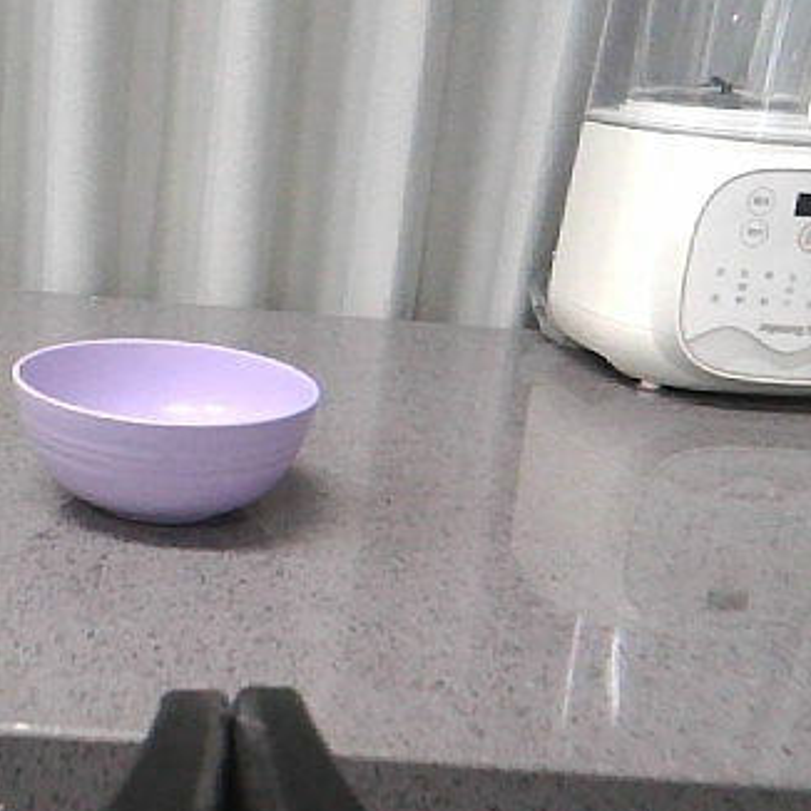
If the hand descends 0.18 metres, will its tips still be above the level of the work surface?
no
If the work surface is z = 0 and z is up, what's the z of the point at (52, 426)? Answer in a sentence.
The point at (52, 426) is 0.05 metres above the work surface.
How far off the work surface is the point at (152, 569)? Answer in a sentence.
Measured up from the work surface, the point at (152, 569) is at 0.00 metres.
